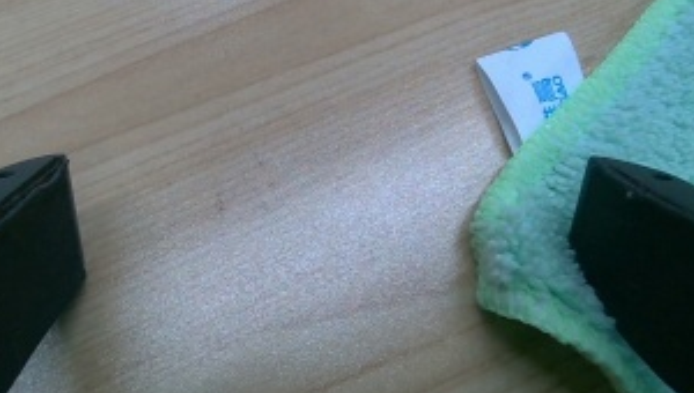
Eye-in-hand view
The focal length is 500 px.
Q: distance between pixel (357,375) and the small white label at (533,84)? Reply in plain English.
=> Roughly 0.074m.
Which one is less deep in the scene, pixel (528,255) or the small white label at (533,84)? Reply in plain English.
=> It looks like pixel (528,255) is nearer.
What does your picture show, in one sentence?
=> It shows a close view of a wood-grain surface with part of a soft green cloth on the right, seen past my open black gripper fingers.
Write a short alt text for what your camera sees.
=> A green fluffy cloth with a white tag on a wooden surface, between black gripper fingers.
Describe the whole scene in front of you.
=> A fuzzy green cloth lies on a light wood-grain surface at the right, with a white tag with blue printing sticking out from its edge. My two black gripper fingers show at the left and right sides of the view. The wooden surface between them is bare apart from a few faint dark marks.
